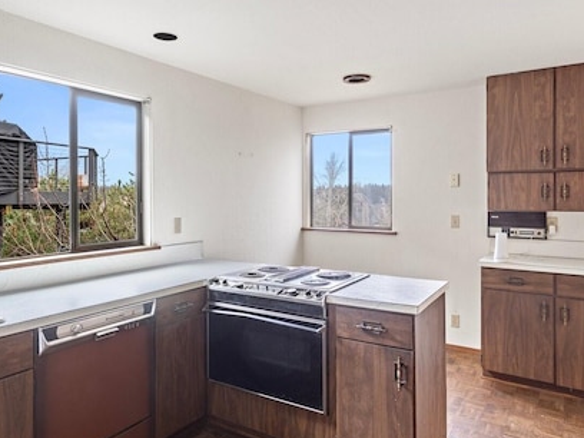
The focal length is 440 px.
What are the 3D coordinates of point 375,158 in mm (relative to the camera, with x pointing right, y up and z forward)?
(830, 616, 4440)

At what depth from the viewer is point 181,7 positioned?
2143mm

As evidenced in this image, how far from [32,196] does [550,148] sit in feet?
11.7

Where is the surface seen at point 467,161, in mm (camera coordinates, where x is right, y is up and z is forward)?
(1524, 514, 3924)

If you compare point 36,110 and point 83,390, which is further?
point 36,110

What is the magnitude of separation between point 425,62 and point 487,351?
2.19 m

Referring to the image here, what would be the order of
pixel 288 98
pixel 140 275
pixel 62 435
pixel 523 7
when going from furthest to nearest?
pixel 288 98 > pixel 140 275 > pixel 523 7 > pixel 62 435

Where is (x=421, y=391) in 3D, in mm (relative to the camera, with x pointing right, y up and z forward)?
(586, -784, 2077)

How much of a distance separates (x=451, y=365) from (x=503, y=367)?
1.49ft

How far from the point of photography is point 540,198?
11.3 ft

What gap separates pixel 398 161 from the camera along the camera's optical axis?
167 inches

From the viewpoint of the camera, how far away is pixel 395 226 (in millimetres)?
4304

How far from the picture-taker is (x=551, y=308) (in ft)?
10.5

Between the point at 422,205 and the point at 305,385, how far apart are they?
95.1 inches

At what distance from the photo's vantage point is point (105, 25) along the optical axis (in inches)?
91.6

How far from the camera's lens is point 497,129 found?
3.56 metres

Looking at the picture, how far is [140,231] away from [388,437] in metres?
1.97

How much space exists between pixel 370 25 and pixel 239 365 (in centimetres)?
203

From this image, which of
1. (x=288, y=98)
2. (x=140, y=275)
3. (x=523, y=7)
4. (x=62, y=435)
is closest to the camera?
(x=62, y=435)

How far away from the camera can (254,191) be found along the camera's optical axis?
403cm

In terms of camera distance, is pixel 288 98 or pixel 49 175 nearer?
pixel 49 175

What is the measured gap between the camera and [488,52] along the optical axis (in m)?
2.96
